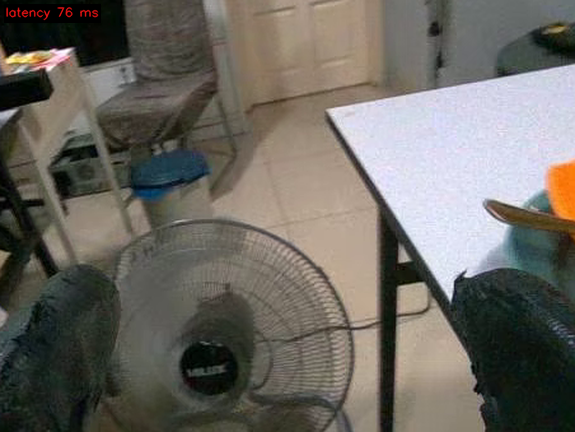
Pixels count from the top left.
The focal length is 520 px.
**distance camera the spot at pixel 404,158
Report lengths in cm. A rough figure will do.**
51 cm

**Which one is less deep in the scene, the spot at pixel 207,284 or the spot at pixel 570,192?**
the spot at pixel 570,192

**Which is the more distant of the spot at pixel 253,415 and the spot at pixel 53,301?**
the spot at pixel 253,415

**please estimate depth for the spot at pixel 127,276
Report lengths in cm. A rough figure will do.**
83 cm

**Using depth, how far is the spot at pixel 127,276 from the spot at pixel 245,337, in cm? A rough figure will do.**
22 cm

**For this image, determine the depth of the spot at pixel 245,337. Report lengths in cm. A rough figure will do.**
84 cm

